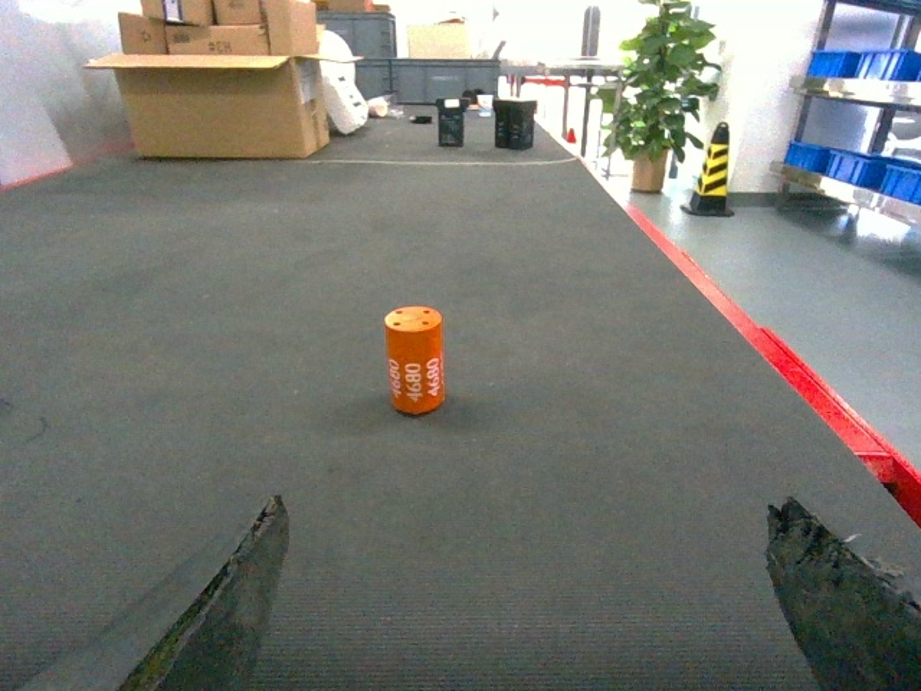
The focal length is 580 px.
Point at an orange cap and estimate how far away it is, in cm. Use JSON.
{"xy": [416, 359], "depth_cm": 44.1}
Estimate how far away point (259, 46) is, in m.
1.43
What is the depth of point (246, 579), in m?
0.08
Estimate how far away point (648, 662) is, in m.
0.29
